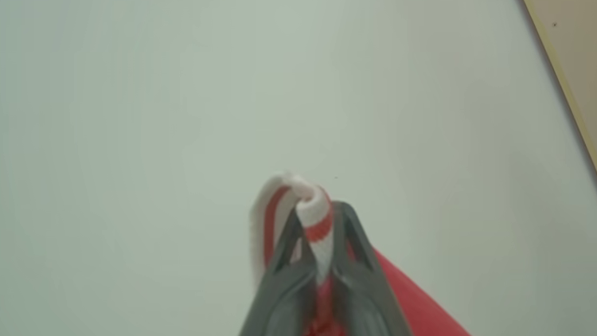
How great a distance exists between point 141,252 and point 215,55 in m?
0.223

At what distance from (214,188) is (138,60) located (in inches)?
5.69

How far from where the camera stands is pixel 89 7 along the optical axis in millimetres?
379

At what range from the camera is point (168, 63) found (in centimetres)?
40.5

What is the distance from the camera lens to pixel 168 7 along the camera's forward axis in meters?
0.420

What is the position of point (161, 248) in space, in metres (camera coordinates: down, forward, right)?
(0.074, 0.355, -0.127)

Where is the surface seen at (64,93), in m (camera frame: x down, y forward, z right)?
(-0.065, 0.348, -0.205)

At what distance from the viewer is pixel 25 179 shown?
12.46 inches

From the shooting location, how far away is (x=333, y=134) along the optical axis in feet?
1.596

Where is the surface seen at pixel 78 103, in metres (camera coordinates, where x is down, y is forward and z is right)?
(-0.057, 0.351, -0.195)

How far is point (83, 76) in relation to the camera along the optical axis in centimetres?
35.9

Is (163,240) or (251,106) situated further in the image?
(251,106)

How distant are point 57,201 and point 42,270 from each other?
0.058 m

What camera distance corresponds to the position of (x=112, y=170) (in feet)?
1.150

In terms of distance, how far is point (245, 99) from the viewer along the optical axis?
1.442 feet

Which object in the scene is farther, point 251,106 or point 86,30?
point 251,106

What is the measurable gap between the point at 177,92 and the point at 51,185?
0.146 m

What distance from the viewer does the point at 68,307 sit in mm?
305

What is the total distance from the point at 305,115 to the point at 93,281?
285 mm

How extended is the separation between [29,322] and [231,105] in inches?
10.65
